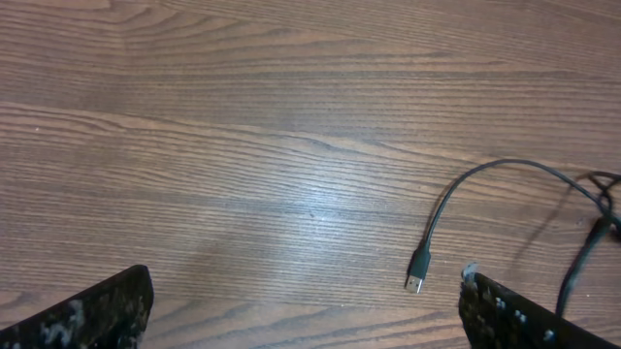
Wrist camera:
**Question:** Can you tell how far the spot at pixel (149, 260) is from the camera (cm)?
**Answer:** 27.2cm

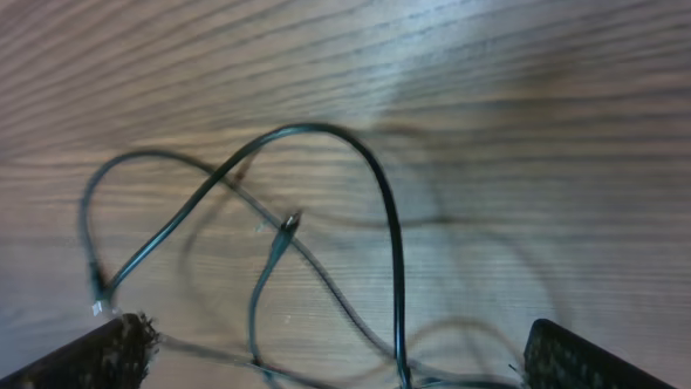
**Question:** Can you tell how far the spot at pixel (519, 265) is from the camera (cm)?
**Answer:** 19.8cm

